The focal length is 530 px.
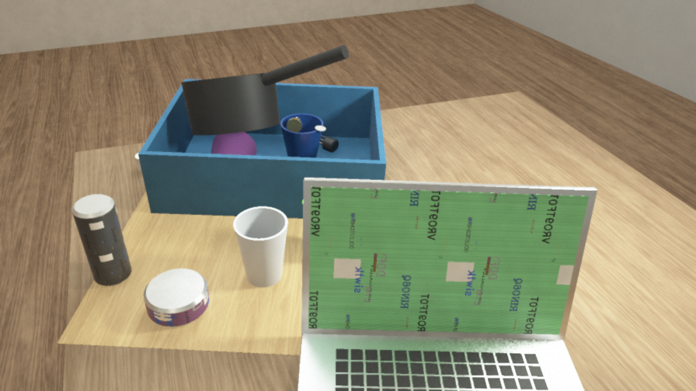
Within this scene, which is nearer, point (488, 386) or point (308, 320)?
point (488, 386)

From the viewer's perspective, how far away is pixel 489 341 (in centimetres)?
70.5

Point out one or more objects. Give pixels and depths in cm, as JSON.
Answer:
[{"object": "plug", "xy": [328, 143], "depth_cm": 108.5}, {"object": "pot", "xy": [245, 97], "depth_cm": 90.7}, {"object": "can", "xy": [176, 297], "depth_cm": 71.2}, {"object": "cup", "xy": [302, 140], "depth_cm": 101.4}]

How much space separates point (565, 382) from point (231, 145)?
65.3 cm

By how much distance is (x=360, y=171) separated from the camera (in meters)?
0.863

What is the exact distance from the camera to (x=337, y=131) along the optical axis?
1148 mm

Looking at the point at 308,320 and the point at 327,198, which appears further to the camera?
the point at 308,320

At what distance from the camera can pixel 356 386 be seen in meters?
0.639

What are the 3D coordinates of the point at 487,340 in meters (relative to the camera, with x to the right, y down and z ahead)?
(0.187, 0.196, 0.706)

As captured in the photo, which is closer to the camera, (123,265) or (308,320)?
(308,320)

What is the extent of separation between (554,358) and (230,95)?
643 mm

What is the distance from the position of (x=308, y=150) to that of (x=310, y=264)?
0.412 metres

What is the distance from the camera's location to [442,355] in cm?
68.1

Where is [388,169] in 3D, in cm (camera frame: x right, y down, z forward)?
(8.1, -5.3, 106.4)

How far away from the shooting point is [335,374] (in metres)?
0.652

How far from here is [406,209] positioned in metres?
0.641

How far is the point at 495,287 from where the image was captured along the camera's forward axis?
26.82 inches

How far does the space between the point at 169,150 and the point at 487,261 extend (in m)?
0.615
